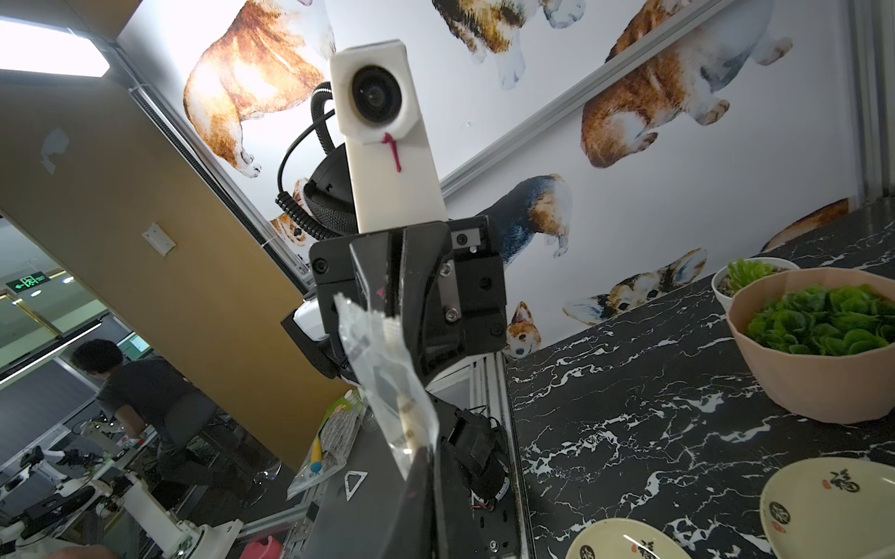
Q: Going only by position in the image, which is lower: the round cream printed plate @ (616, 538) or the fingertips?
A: the round cream printed plate @ (616, 538)
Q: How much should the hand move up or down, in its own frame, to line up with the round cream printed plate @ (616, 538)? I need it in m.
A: down by 0.340
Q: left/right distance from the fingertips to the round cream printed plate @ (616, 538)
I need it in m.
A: right by 0.220
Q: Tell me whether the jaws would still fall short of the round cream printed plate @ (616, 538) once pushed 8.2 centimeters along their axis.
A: yes
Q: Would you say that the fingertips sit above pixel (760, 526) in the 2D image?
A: yes
